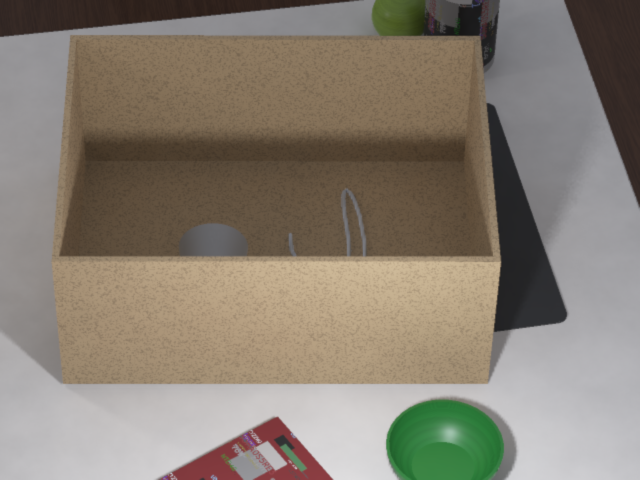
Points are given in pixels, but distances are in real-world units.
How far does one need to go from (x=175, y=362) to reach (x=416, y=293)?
240mm

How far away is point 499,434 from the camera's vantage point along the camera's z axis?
7.182 ft

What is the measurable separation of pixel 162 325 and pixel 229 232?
148 mm

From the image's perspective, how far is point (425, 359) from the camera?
224.5 centimetres

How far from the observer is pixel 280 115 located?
241.9 cm

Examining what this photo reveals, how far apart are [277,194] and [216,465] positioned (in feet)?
1.163

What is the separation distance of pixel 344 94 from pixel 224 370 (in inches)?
12.81

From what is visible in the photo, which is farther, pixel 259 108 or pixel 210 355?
pixel 259 108

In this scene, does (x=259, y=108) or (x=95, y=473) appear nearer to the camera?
(x=95, y=473)

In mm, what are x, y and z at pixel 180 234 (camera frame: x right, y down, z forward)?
(-139, -5, 2394)

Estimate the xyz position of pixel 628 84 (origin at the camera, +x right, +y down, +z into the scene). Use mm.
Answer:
(453, -228, 3533)

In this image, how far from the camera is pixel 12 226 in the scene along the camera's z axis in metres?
2.405

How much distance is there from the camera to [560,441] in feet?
7.316

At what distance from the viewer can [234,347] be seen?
2.229m

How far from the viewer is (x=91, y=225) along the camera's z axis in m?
2.400

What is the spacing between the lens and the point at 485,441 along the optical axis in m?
2.207

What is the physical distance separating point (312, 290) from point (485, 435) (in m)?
0.210

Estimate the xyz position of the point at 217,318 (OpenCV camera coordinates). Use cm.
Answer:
(-9.4, 7.2, 219.9)

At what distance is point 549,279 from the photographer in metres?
2.365

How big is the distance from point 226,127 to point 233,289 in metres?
0.305
